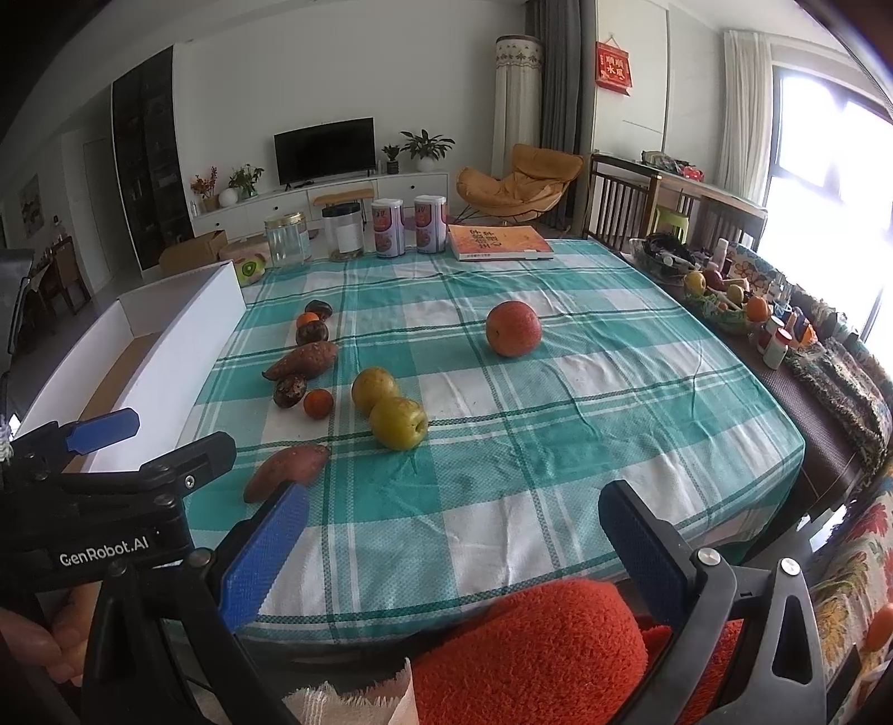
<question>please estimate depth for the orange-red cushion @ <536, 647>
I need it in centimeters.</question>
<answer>15 centimeters</answer>
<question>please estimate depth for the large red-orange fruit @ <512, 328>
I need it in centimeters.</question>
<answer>39 centimeters</answer>
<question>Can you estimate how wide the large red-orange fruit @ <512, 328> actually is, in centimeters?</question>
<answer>7 centimeters</answer>
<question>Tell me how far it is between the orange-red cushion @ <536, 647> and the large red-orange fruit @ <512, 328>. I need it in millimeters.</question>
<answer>325 millimeters</answer>
